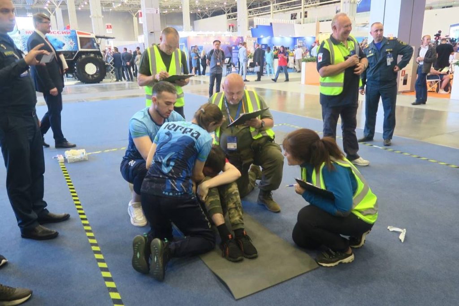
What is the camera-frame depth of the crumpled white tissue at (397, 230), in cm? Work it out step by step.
Edges: (388, 226), (404, 241)
Real size across the view ≈ 16.3 cm
Size in the image = √((404 - 388)² + (241 - 226)²) = 22 px
Focal length ≈ 340 px
Distance = focal length × real size / size in the image = 340 × 16.3 / 22 = 251.9 cm
